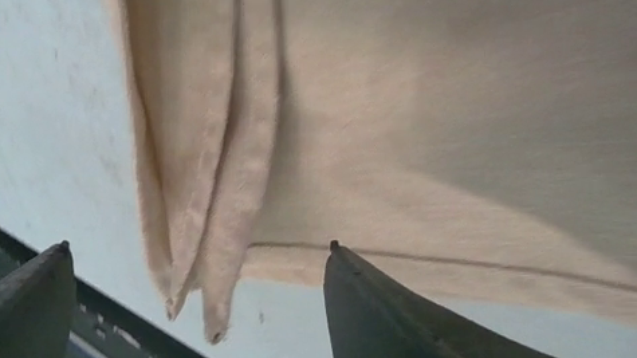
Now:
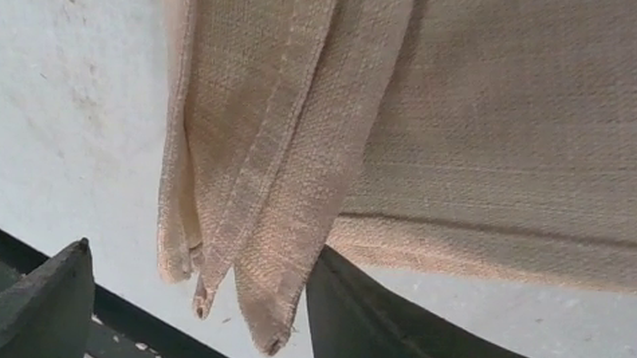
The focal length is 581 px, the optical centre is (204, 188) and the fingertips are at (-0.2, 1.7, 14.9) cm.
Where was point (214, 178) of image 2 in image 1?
[174, 217]
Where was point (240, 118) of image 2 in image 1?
[186, 174]
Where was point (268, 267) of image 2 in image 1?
[213, 280]
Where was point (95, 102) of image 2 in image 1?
[116, 164]
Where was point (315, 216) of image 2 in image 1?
[237, 241]
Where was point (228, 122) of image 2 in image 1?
[181, 177]
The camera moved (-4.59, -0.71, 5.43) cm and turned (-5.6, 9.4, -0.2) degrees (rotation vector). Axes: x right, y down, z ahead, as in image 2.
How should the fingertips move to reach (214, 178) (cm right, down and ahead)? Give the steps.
In image 1: (174, 217)
Lens distortion: small
Corrected for the turn = (174, 217) rotated by (5.6, -9.4, 0.2) degrees = (77, 160)
Parallax in x = 77 - 214 = -137 px
Pixels from centre = 77 - 204 = -127 px
Depth = (focal length × move right - pixels from centre × move ahead) / parallax = (581 × (-4.59) - (-127) × 5.43) / (-137) = (-2666.79 - (-689.61)) / (-137) = -1977.18 / (-137) = 14.4 cm
Right of the camera = (x - centre x) × depth / focal length = (214 - 204) × 14.4 / 581 = 0.2 cm
Down from the camera = (y - centre y) × depth / focal length = (178 - 188) × 14.4 / 581 = -0.2 cm
From the fingertips = (right, down, depth) - fingertips = (0.2, -0.2, 14.4) - (-0.2, 1.7, 14.9) = (0.4, -1.9, -0.5) cm
Would the fingertips close on that exact spot? maybe
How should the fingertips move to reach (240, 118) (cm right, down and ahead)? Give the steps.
In image 1: (186, 174)
Lens distortion: small
Corrected for the turn = (186, 174) rotated by (5.6, -9.4, 0.2) degrees = (89, 116)
Parallax in x = 89 - 240 = -151 px
Pixels from centre = 89 - 204 = -115 px
Depth = (focal length × move right - pixels from centre × move ahead) / parallax = (581 × (-4.59) - (-115) × 5.43) / (-151) = (-2666.79 - (-624.45)) / (-151) = -2042.34 / (-151) = 13.5 cm
Right of the camera = (x - centre x) × depth / focal length = (240 - 204) × 13.5 / 581 = 0.8 cm
Down from the camera = (y - centre y) × depth / focal length = (118 - 188) × 13.5 / 581 = -1.6 cm
From the fingertips = (right, down, depth) - fingertips = (0.8, -1.6, 13.5) - (-0.2, 1.7, 14.9) = (1.0, -3.3, -1.4) cm
Would the fingertips close on that exact spot? no
